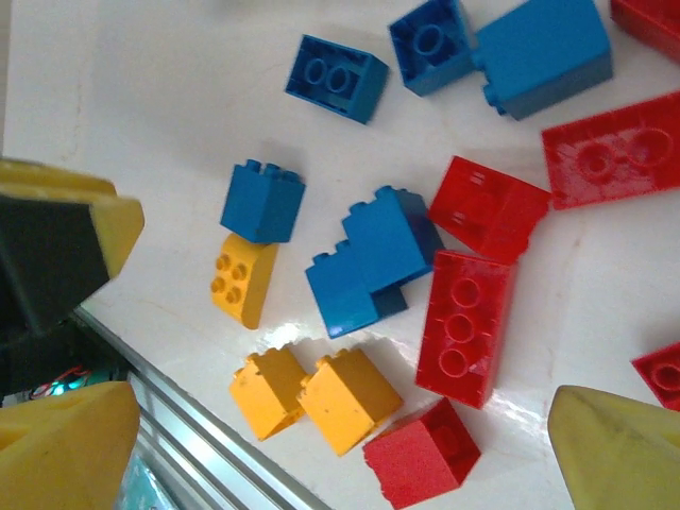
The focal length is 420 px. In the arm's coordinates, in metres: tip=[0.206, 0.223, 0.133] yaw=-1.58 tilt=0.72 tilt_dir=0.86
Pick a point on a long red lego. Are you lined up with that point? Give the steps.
Long red lego: pixel (614, 154)
Going straight down, the gripper lands at: (476, 329)
Error right in the picture ~ 0.048 m
Error up in the picture ~ 0.068 m
Picture right, in the arm's axes = (cos(yaw), sin(yaw)) = (cos(-1.58), sin(-1.58)) = (-0.009, -1.000)
Picture up, in the arm's axes = (-sin(yaw), cos(yaw)) = (1.000, -0.009)
Move = error right * picture right + error up * picture up = 0.048 * (-0.009, -1.000) + 0.068 * (1.000, -0.009) = (0.068, -0.049) m
Goal = tip + move = (0.206, 0.223) + (0.068, -0.049) = (0.274, 0.174) m
Length of the move = sqrt(0.068**2 + (-0.049)**2) = 0.084 m
Lined up (within 0.02 m)? 0.084 >= 0.02, so no
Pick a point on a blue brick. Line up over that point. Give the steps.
Blue brick: pixel (341, 79)
Going straight down, the gripper lands at: (476, 329)
Error right in the picture ~ -0.072 m
Error up in the picture ~ 0.122 m
Picture right, in the arm's axes = (cos(yaw), sin(yaw)) = (cos(-1.58), sin(-1.58)) = (-0.009, -1.000)
Picture up, in the arm's axes = (-sin(yaw), cos(yaw)) = (1.000, -0.009)
Move = error right * picture right + error up * picture up = -0.072 * (-0.009, -1.000) + 0.122 * (1.000, -0.009) = (0.123, 0.071) m
Goal = tip + move = (0.206, 0.223) + (0.123, 0.071) = (0.329, 0.294) m
Length of the move = sqrt(0.123**2 + 0.071**2) = 0.142 m
Lined up to begin with (within 0.02 m)? 0.142 >= 0.02, so no
